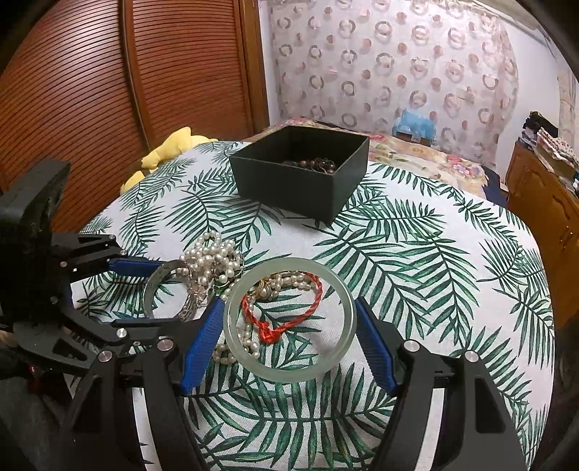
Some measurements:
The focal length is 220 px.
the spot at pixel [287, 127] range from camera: 30.4 centimeters
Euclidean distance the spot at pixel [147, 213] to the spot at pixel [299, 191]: 22.8 centimeters
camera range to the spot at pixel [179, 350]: 7.2 centimeters
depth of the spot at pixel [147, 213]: 28.1 centimeters
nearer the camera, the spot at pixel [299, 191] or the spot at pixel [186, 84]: the spot at pixel [299, 191]
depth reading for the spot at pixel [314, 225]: 22.7 centimeters
